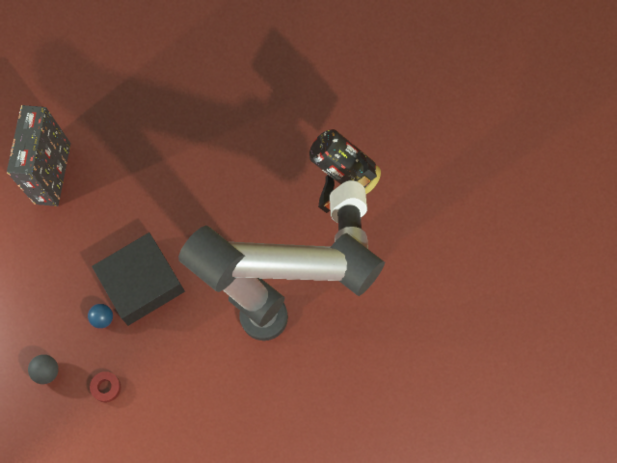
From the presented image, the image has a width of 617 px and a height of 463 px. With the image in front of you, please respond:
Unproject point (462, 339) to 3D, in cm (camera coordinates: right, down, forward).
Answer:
(34.3, 24.0, 246.1)

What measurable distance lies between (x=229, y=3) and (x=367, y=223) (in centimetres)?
68.5

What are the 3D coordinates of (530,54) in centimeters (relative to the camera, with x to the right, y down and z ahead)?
(54.0, -43.0, 267.7)

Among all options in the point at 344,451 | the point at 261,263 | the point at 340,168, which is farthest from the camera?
the point at 344,451

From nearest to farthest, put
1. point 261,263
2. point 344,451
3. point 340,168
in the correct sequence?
1. point 261,263
2. point 340,168
3. point 344,451

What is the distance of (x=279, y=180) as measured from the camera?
2.615 m

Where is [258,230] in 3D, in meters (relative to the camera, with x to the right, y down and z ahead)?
(-0.116, -0.003, 2.578)

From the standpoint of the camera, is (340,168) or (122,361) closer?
(340,168)

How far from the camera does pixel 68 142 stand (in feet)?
8.755

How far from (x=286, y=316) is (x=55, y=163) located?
658 mm

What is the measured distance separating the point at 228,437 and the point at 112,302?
15.65 inches

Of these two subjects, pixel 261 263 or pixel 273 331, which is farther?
pixel 273 331

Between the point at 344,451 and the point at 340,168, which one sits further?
the point at 344,451

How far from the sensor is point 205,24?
108.88 inches

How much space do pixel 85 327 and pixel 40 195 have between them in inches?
12.84

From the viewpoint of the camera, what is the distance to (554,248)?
2.515m

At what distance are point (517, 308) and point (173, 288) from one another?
775 millimetres

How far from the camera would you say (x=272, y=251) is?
6.475 feet

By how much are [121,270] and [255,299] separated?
0.415m

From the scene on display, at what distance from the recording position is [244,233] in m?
2.578

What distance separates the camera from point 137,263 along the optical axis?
250.0cm

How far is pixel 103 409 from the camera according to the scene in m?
2.465

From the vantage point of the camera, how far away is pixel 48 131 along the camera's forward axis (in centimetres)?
252.1
